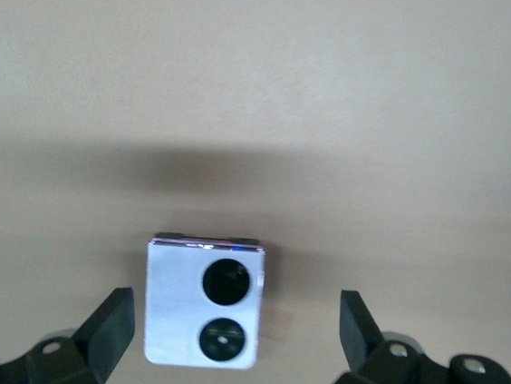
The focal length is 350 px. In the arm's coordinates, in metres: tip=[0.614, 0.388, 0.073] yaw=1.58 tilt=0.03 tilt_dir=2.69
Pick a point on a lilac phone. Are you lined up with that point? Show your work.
Lilac phone: at (205, 303)
Where the gripper would land: (244, 253)
Offset right in the picture ≈ -0.026 m
Offset up in the picture ≈ -0.034 m
Picture right, in the arm's axes = (cos(yaw), sin(yaw)) = (cos(1.58), sin(1.58)) = (-0.009, 1.000)
Picture up, in the arm's axes = (-sin(yaw), cos(yaw)) = (-1.000, -0.009)
Move = offset right × picture right + offset up × picture up = -0.026 × (-0.009, 1.000) + (-0.034) × (-1.000, -0.009) = (0.034, -0.026) m
New position = tip + move = (0.614, 0.388) + (0.034, -0.026) = (0.648, 0.362) m
Length of the move = √(0.034² + (-0.026)²) = 0.043 m
Lined up (within 0.02 m)? 0.043 ≥ 0.02, so no
